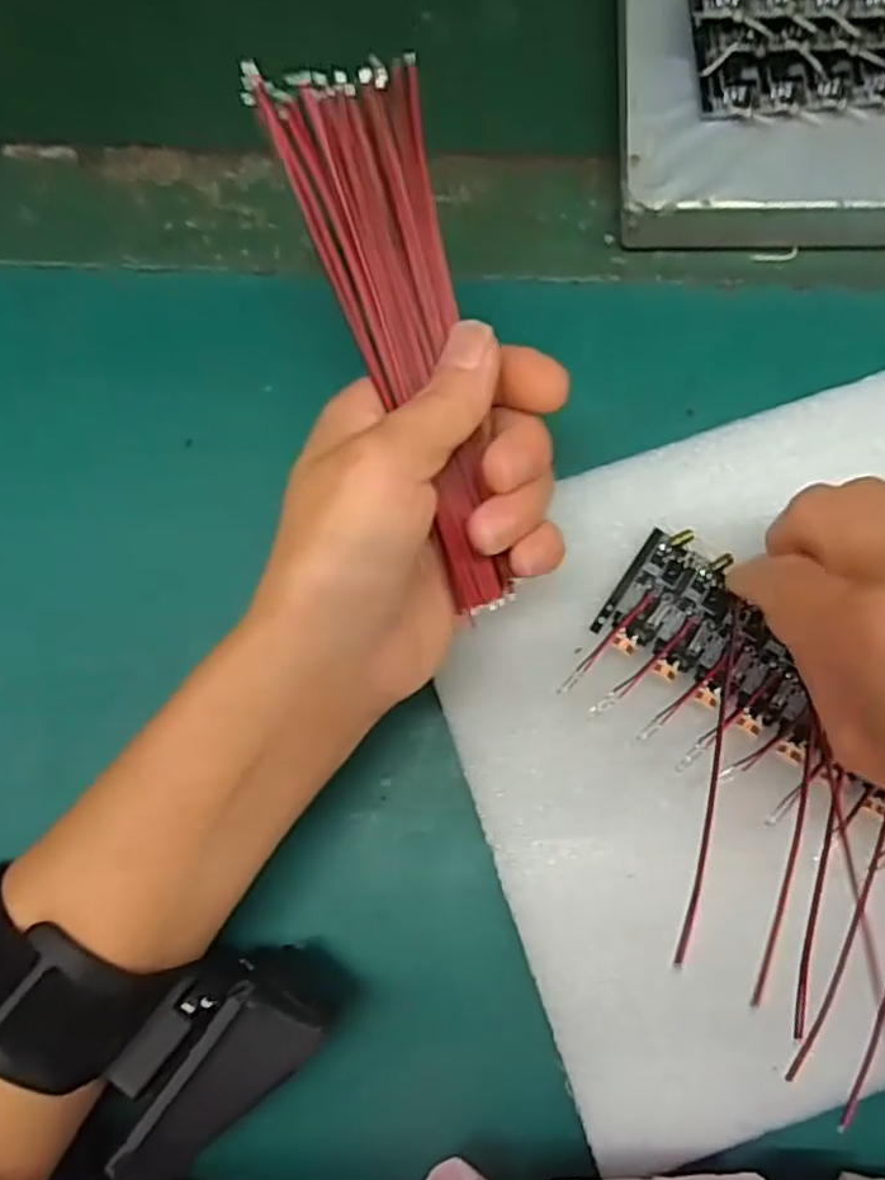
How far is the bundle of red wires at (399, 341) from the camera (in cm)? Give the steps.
Opposite edges: (365, 65), (467, 617)
True size ≈ 14.5 cm
Size in pixels = √((467 − 365)² + (617 − 65)²) = 561 px
Focal length ≈ 750 px
Depth = focal length × true size / size in pixels = 750 × 14.5 / 561 = 19.4 cm
